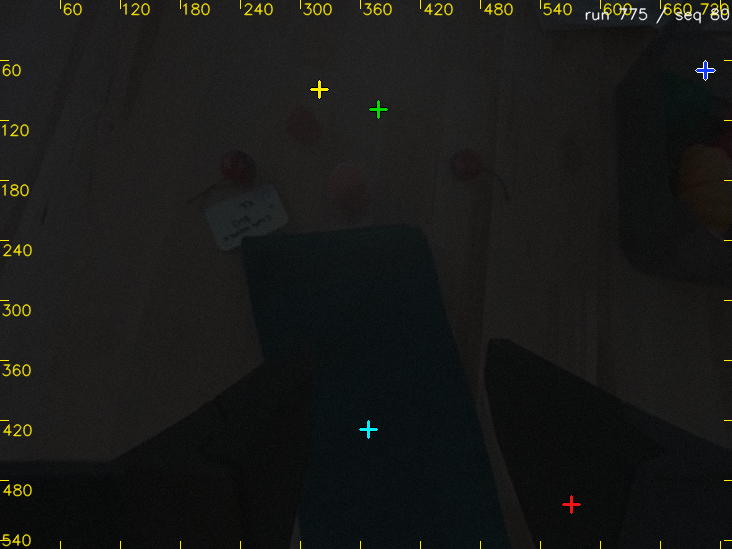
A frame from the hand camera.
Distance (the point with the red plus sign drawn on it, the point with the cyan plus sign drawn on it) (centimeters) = 24.3
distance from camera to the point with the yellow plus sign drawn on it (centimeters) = 37.6
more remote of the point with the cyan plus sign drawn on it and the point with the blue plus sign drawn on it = point with the blue plus sign drawn on it
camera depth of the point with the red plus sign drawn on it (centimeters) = 7.2
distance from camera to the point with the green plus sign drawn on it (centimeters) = 38.0
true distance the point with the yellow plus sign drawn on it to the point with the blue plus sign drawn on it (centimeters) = 33.7
